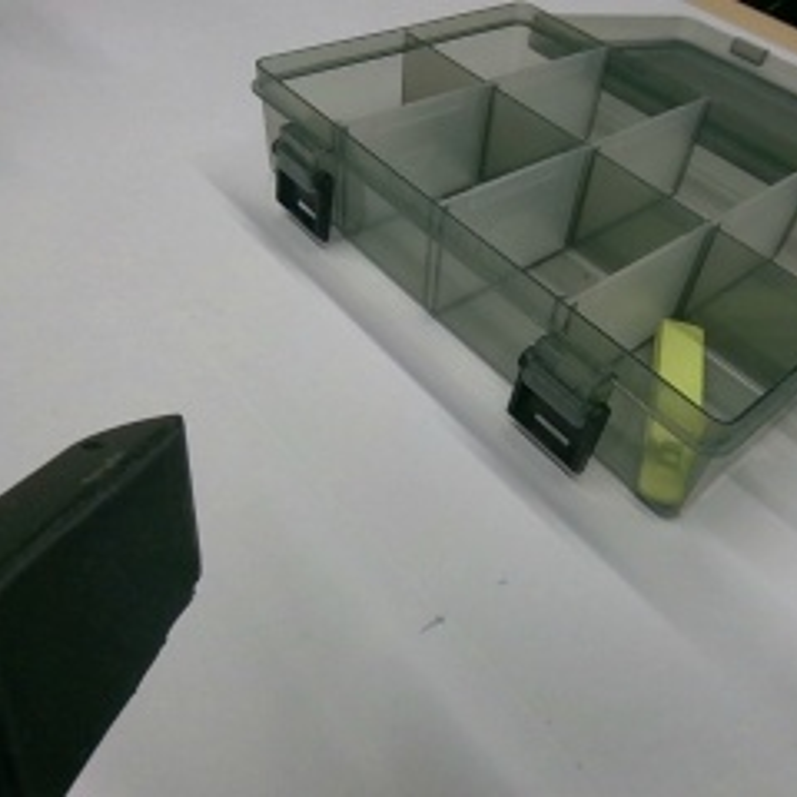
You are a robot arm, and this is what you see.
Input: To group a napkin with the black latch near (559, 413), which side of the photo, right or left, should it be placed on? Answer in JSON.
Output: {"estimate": "right"}
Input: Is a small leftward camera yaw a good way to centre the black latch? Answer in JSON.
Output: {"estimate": "no"}
